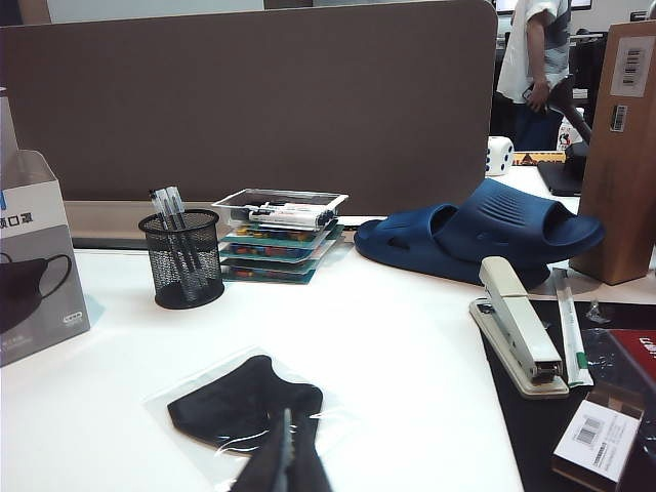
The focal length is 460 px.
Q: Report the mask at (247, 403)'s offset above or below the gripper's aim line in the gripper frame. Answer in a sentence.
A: In the end effector's frame, the vertical correction needed to align with the mask at (247, 403) is 9.2 inches down.
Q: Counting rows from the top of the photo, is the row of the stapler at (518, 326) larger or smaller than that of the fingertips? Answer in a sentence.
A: The row number is smaller for the stapler at (518, 326).
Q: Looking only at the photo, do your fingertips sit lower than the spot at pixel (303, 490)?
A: No.
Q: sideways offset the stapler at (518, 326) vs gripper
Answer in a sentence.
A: To line the gripper up with the stapler at (518, 326), it needs to move 6.4 inches right.
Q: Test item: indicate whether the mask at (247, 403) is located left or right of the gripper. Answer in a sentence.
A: From the hand's current position, the mask at (247, 403) is to the left.
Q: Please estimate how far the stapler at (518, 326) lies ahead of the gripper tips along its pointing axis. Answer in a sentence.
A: The remaining forward travel before the fingers are even with the stapler at (518, 326) is 9.7 inches.
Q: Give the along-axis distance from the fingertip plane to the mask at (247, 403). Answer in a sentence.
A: The forward offset of the mask at (247, 403) from the gripper's fingertips along the approach axis is 7.8 inches.
